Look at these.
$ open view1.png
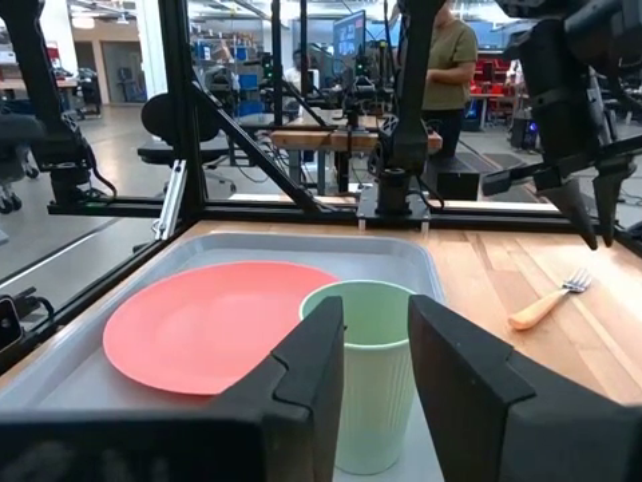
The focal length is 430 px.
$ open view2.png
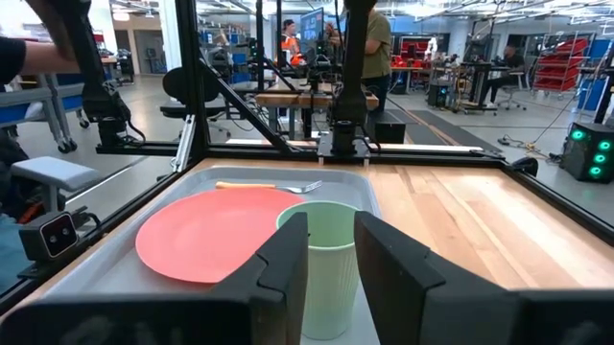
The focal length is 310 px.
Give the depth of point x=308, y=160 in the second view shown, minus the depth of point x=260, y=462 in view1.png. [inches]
28.5
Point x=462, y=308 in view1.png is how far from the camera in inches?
18.8
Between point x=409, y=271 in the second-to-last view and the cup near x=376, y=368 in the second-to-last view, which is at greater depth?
point x=409, y=271 in the second-to-last view
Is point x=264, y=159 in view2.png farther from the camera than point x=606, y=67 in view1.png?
Yes.
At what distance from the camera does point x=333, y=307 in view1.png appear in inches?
3.8
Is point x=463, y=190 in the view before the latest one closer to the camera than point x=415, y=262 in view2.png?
No.
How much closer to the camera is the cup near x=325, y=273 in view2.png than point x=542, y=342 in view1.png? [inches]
6.2
